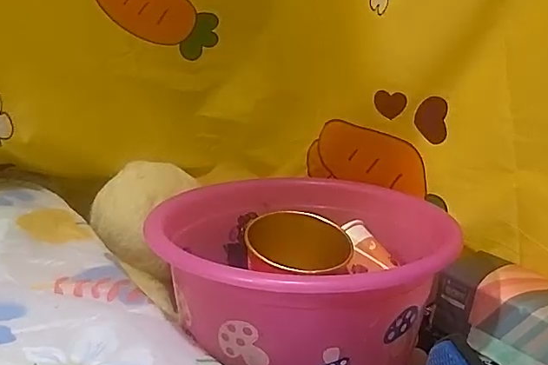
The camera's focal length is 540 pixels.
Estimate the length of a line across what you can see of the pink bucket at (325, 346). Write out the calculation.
Actual size ≈ 21.1 cm
Edges: (144, 234), (414, 347)
Apparent size = √((414 - 144)² + (347 - 234)²) = 293 px
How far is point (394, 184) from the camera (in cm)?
60.3
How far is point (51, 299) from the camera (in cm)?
42.2
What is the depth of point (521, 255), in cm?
46.4
